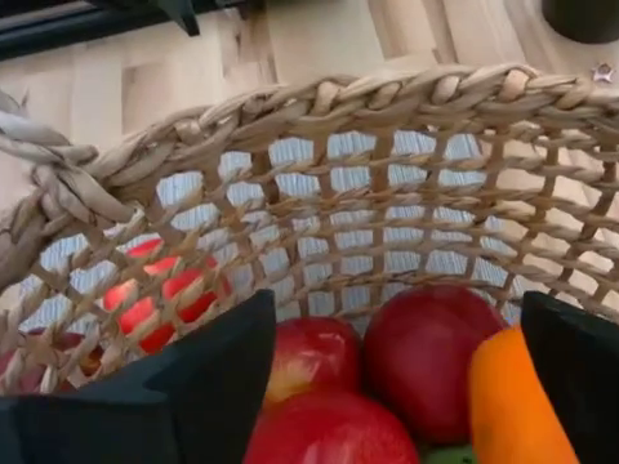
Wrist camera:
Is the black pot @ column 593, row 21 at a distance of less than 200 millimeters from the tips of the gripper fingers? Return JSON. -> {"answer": false}
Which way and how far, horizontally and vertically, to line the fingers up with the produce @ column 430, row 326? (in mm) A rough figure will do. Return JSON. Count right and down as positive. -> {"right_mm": 20, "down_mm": 57}
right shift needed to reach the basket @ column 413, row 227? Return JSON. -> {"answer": true}
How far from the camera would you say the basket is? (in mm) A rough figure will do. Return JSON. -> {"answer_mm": 225}
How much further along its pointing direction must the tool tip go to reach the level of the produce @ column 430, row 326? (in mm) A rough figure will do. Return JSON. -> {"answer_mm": 78}
